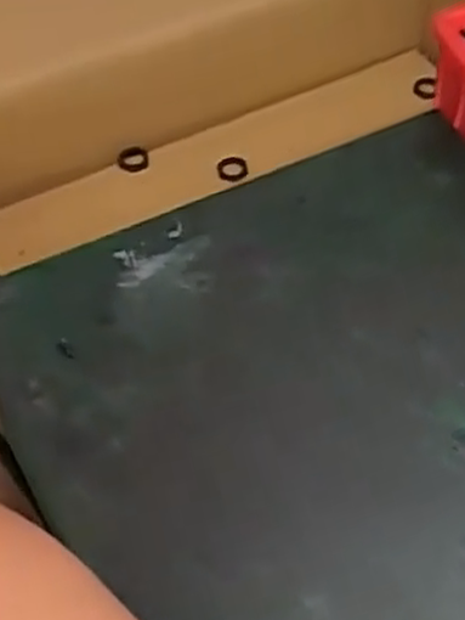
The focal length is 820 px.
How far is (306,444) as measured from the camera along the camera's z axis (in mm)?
407

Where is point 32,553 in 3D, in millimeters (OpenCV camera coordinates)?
(-73, 90, 304)

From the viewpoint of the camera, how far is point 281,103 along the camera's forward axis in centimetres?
91.1

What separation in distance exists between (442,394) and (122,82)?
52.2 centimetres

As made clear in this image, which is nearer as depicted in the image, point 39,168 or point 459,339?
point 459,339

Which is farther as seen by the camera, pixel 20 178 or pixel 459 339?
pixel 20 178

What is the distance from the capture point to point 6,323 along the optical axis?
455 millimetres

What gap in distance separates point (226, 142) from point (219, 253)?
0.440 meters

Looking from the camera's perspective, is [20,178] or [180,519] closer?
[180,519]

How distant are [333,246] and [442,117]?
129 mm

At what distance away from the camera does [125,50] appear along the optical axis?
802mm

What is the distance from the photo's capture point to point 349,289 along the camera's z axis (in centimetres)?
45.7

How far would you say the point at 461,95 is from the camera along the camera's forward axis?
20.47 inches

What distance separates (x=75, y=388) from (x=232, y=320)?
88 millimetres

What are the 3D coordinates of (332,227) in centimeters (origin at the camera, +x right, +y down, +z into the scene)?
(5.9, -4.6, 48.3)

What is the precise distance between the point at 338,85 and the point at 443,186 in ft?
1.481

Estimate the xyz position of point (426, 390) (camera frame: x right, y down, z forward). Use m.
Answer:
(0.101, 0.042, 0.417)

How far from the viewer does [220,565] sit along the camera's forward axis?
1.192ft

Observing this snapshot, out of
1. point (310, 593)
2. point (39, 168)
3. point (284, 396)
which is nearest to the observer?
point (310, 593)

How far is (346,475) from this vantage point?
39.3cm

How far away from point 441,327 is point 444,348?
1.4 cm

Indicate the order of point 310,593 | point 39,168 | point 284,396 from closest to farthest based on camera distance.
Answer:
1. point 310,593
2. point 284,396
3. point 39,168

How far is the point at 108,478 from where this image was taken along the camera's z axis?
0.399m
